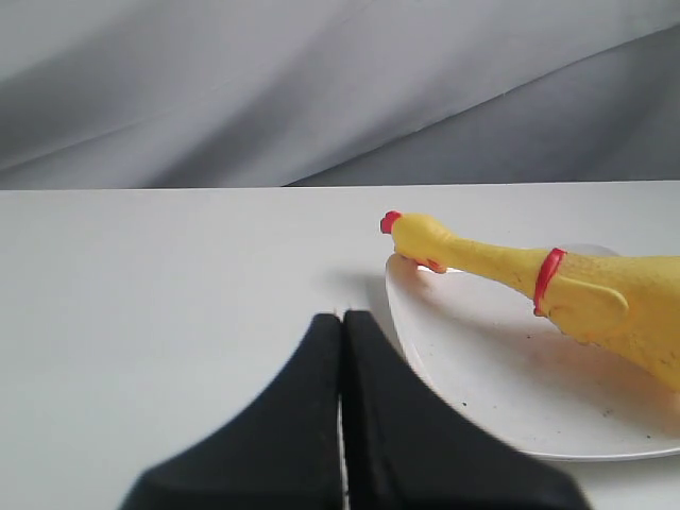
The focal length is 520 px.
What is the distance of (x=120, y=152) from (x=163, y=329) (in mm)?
566

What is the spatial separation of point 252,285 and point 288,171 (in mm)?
473

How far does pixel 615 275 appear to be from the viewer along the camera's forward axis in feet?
1.100

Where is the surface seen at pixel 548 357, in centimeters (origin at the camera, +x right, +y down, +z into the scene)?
(15.8, 9.4, 39.4)

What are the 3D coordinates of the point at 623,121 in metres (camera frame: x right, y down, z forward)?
(0.472, -0.182, 0.873)

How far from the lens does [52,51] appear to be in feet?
2.629

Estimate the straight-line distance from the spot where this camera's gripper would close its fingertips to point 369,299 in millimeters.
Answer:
351

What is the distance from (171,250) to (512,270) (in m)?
0.346

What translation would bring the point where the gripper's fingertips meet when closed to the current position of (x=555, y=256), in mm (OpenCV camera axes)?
(144, -15, 234)

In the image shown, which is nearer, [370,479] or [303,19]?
[370,479]

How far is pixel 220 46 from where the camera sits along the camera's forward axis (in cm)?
80.9

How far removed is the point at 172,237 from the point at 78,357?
195mm

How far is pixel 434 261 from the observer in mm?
440

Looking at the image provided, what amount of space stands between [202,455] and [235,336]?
0.373m

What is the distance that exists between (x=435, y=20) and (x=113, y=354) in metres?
0.651

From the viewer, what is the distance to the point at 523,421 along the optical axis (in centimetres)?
34.1

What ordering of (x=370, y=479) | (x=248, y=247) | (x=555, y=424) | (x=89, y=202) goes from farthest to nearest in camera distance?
(x=89, y=202), (x=248, y=247), (x=555, y=424), (x=370, y=479)

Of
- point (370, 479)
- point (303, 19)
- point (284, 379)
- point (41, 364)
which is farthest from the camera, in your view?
point (303, 19)

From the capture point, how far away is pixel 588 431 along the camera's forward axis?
0.330 meters

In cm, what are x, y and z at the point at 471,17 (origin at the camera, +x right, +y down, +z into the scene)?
(20.1, -32.2, 79.1)

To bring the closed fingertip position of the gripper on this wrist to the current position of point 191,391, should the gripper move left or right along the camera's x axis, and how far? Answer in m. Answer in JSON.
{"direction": "left", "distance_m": 0.104}

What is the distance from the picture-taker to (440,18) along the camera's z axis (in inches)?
31.22

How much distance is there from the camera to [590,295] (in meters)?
0.335

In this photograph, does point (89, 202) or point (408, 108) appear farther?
point (408, 108)

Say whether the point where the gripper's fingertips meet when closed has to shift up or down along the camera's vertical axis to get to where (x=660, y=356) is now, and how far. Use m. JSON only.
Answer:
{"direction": "down", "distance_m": 0.042}

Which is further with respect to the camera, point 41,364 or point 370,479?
point 41,364

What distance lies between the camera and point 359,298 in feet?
1.536
